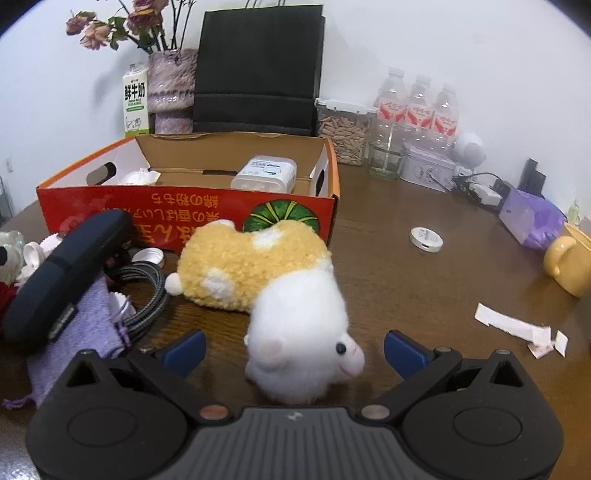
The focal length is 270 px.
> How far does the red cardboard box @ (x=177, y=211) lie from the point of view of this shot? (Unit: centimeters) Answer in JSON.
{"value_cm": 20}
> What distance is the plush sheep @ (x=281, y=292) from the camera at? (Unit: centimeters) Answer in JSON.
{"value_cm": 14}
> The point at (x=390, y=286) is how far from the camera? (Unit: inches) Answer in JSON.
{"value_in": 9}
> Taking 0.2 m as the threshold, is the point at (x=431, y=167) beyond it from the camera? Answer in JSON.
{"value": true}
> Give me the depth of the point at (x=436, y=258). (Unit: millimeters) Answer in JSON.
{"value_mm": 273}
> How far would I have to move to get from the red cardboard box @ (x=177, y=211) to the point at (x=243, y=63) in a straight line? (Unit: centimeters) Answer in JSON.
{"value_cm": 41}
